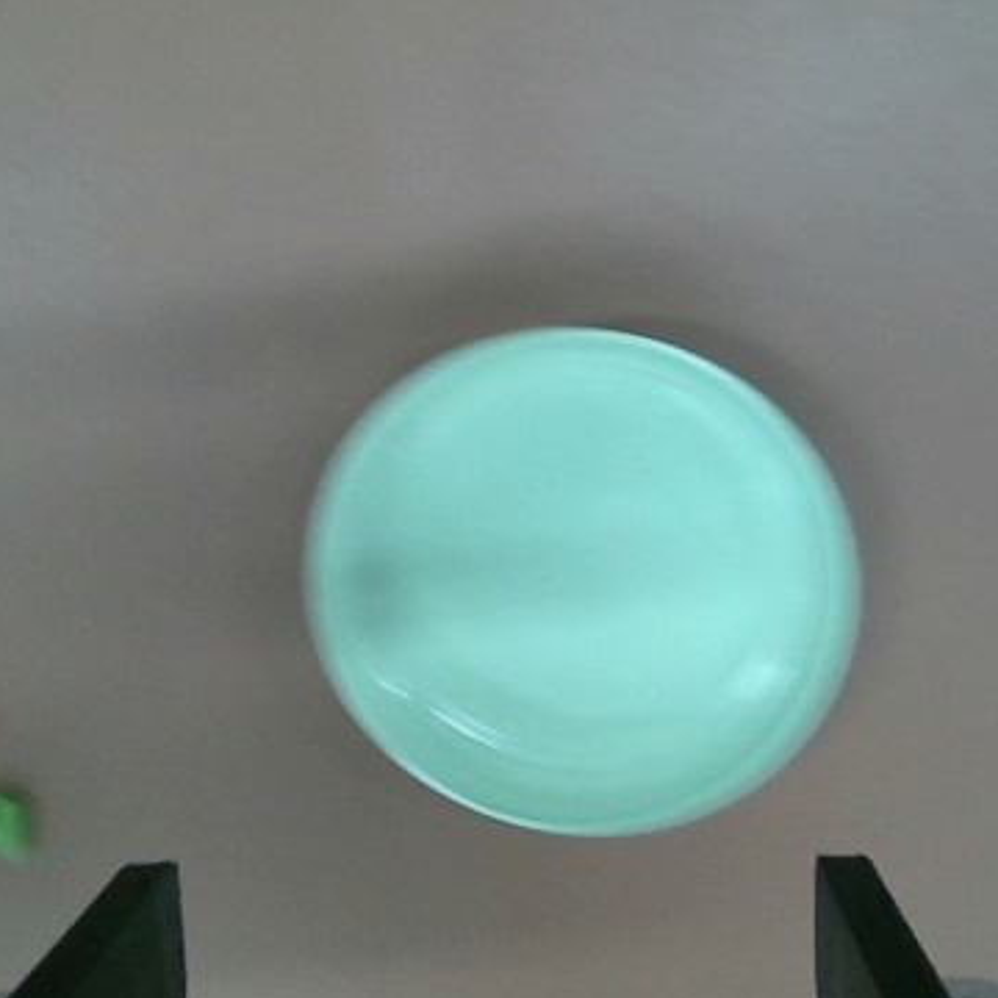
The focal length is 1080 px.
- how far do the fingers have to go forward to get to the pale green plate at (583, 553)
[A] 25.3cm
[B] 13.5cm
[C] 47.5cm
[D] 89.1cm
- A
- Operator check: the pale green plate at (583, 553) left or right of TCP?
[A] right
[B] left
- A
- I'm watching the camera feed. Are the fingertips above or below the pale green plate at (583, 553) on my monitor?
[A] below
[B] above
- A
